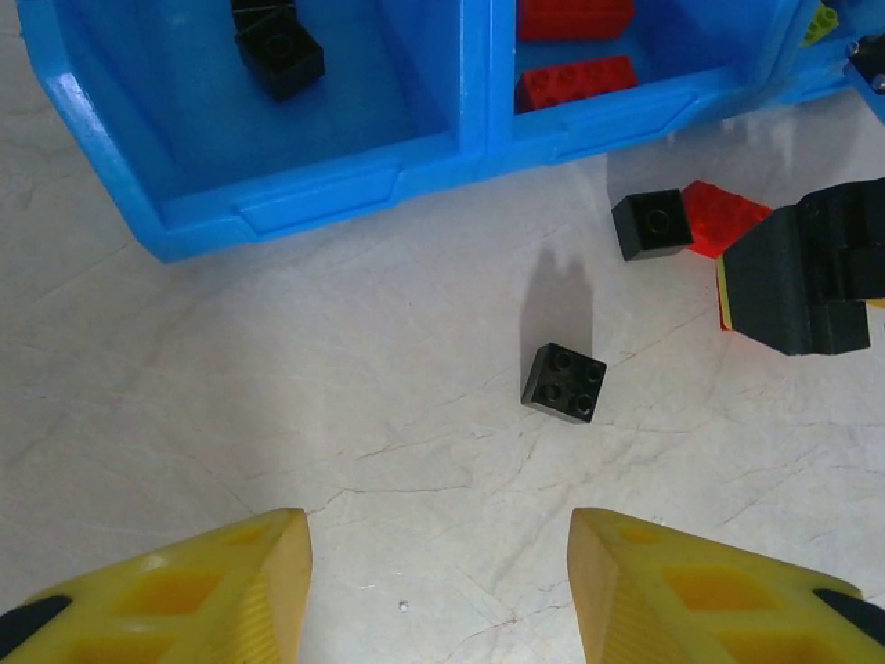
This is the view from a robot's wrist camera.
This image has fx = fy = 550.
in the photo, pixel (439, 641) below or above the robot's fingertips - below
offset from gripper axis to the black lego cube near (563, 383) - right by 6.2 centimeters and down by 6.6 centimeters
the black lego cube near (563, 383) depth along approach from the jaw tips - 15.9 centimeters
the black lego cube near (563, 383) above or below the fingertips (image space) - above
